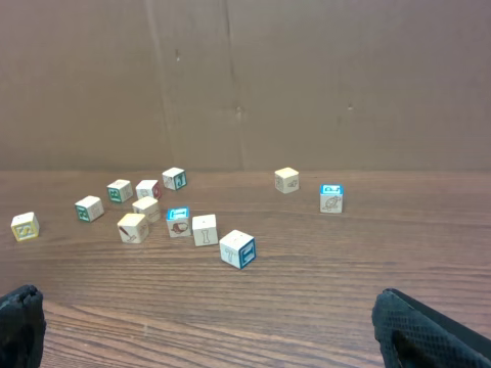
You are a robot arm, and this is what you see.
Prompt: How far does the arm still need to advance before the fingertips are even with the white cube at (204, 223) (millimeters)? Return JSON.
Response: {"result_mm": 304}

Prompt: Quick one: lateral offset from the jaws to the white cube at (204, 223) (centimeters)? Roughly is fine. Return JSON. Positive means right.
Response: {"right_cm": -2}

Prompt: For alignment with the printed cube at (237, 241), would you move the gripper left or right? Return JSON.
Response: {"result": "right"}

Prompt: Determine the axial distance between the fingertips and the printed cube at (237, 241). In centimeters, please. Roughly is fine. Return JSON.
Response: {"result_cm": 25}

